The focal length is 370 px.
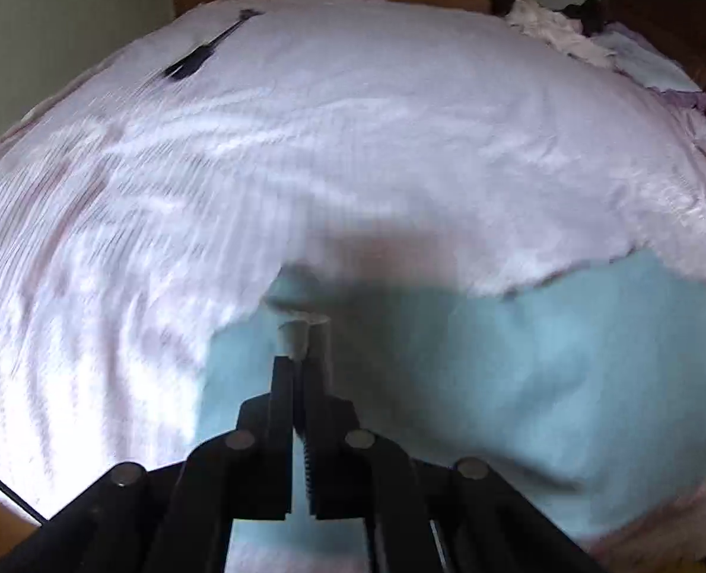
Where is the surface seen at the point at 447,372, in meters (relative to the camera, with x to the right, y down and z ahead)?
(0.054, 0.048, 0.195)

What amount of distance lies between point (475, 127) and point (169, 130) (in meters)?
0.34

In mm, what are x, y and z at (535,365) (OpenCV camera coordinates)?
(112, 48, 198)

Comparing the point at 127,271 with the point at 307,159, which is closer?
the point at 127,271

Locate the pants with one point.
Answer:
[513,373]

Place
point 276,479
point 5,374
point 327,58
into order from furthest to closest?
point 327,58, point 5,374, point 276,479

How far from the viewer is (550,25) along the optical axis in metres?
0.97

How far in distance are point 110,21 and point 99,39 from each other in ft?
0.68

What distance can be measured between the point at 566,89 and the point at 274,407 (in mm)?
739

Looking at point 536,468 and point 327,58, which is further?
point 327,58

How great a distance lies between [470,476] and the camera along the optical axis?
0.225 ft

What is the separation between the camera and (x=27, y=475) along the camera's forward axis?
0.14 m

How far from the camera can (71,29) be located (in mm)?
1145

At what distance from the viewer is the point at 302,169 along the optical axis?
288 mm

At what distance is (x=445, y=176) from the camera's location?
0.991ft

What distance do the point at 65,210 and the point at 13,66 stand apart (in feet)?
5.33

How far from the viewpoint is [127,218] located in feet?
0.78

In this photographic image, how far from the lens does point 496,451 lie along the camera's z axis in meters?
0.18
